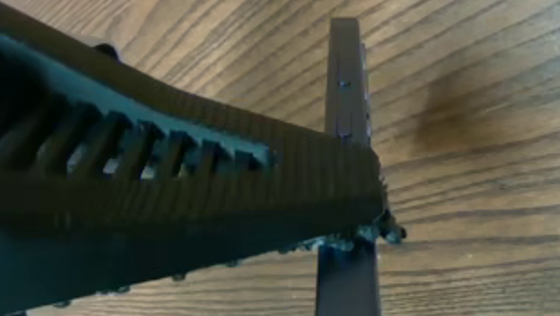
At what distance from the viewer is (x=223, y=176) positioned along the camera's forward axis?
0.08 metres

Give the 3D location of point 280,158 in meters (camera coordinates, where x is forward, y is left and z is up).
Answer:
(0.083, 0.000, 0.000)

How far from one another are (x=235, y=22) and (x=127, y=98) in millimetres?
203

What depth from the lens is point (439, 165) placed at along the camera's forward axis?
0.21m

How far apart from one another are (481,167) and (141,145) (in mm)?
139

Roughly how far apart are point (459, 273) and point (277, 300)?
0.10 m

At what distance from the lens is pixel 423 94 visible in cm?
21.2

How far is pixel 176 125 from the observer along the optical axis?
8.9 centimetres

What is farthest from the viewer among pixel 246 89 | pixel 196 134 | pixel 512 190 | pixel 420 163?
pixel 246 89

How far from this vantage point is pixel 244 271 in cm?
29.3

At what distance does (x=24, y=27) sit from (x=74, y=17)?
328mm

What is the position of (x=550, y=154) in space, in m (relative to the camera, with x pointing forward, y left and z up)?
(0.178, -0.087, 0.001)

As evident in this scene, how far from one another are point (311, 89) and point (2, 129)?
0.17m

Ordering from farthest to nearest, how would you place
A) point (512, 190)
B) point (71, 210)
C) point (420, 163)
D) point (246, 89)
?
point (246, 89), point (420, 163), point (512, 190), point (71, 210)

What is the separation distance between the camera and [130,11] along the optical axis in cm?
35.3

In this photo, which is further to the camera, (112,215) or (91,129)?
(91,129)

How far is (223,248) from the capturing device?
7.4cm

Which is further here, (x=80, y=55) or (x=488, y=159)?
(x=488, y=159)

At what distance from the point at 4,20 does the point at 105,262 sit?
0.05 m

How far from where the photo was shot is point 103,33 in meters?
0.38

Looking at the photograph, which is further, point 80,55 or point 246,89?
point 246,89

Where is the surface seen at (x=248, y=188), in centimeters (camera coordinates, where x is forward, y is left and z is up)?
(7.7, 0.4, -0.4)

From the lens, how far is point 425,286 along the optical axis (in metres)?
0.21
